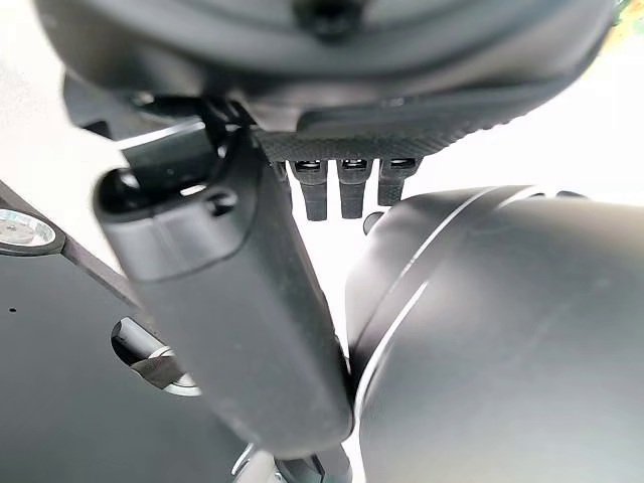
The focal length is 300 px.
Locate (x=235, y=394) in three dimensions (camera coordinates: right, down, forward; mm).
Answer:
(-21, 36, 75)

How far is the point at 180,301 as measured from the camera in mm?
60

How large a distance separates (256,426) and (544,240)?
8.3 centimetres

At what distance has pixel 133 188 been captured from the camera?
61mm

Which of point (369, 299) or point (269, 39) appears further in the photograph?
point (369, 299)

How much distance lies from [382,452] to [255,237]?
2.49 inches

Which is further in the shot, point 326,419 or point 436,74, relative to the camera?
point 326,419

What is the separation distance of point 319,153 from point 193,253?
0.048 m

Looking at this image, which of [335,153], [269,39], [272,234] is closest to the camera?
[269,39]

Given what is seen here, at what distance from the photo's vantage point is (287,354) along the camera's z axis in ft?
0.234

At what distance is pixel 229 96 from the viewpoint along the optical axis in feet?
0.170

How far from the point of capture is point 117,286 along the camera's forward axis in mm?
631

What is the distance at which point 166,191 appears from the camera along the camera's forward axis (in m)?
0.061

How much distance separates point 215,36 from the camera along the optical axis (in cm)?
4.1

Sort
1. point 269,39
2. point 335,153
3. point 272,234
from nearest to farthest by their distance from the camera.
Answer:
point 269,39, point 272,234, point 335,153

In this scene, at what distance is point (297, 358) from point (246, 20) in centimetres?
6.5

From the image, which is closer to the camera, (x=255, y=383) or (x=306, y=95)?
(x=306, y=95)

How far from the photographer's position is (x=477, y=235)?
7.9 centimetres

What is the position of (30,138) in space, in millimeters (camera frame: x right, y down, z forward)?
(-627, -243, 651)

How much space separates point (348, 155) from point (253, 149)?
0.032 m

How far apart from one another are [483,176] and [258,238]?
512 millimetres

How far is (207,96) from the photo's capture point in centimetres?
5.2

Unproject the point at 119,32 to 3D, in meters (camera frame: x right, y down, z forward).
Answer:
(-0.027, -0.029, 0.040)
